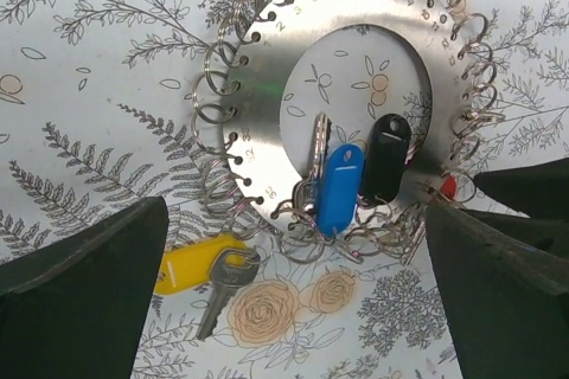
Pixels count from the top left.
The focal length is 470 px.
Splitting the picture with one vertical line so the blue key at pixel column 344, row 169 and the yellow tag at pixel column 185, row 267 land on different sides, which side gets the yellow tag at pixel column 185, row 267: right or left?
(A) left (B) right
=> (A)
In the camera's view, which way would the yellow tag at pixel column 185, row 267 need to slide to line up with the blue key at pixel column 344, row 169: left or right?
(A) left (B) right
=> (B)
